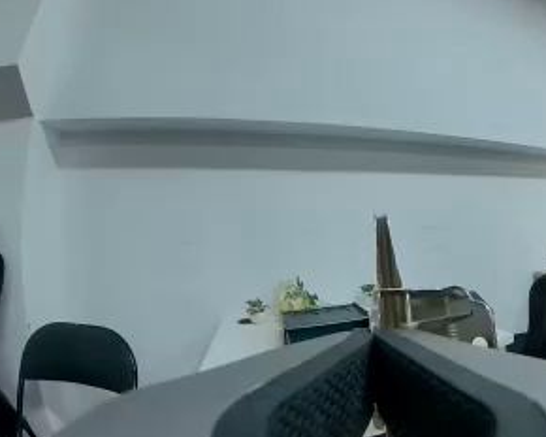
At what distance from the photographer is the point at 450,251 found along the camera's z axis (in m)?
1.176

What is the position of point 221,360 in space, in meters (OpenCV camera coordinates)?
(-0.144, 0.360, 0.728)

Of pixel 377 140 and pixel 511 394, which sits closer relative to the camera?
pixel 511 394

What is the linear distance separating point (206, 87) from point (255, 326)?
855 millimetres

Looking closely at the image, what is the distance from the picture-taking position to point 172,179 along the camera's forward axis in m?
1.144

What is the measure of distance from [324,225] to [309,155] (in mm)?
299

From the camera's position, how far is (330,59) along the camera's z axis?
3.364ft

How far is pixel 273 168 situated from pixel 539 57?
181.7 cm

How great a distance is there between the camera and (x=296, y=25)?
3.372 feet

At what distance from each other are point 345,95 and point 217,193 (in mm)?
633

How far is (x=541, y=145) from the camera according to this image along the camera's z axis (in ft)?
3.448

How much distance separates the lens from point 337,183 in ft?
3.831

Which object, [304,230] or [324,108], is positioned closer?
[324,108]

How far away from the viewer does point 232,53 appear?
3.330 ft

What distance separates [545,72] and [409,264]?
154.5 centimetres

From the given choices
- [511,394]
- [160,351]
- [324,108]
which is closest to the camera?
[511,394]

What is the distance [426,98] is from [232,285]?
112.6 centimetres

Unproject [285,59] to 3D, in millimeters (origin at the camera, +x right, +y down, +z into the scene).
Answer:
(20, -616, 1021)

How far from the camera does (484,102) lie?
1.044 m

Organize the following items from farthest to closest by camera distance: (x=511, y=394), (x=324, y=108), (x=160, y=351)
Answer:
1. (x=160, y=351)
2. (x=324, y=108)
3. (x=511, y=394)

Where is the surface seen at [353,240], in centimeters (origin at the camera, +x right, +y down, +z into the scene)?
(32.9, 9.6, 116.2)

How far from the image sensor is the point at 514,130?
41.18 inches
